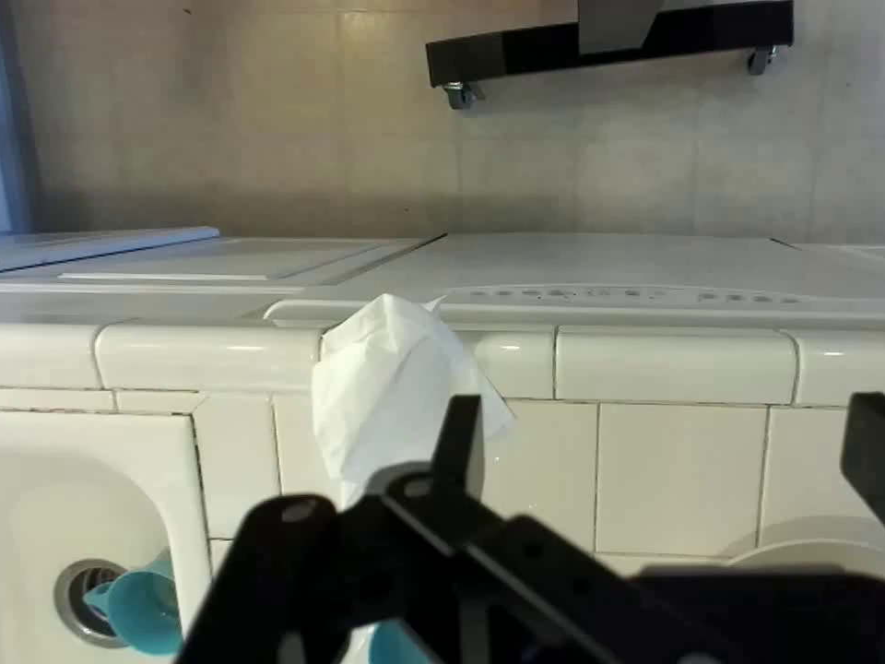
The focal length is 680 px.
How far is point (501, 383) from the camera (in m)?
0.446
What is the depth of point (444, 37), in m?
1.259
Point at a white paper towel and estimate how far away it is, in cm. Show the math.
Pixel: (395, 367)
Edge pixels: (313, 425), (466, 352)
Apparent span = √((466 - 313)² + (425 - 352)²) = 170 px
Actual span ≈ 10.2 cm
Distance from the camera = focal length × actual span / apparent span = 680 × 10.2 / 170 = 40.8 cm
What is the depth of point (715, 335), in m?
0.444
